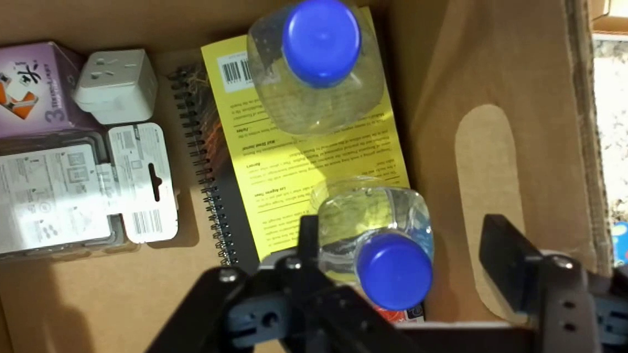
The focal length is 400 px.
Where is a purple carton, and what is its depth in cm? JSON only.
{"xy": [27, 73], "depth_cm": 28.5}
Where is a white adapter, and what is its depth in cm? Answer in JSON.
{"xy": [118, 84], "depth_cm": 29.9}
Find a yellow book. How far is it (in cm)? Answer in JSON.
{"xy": [282, 163], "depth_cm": 33.2}
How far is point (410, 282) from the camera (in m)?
0.156
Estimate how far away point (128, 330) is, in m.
0.365
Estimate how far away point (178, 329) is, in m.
0.093
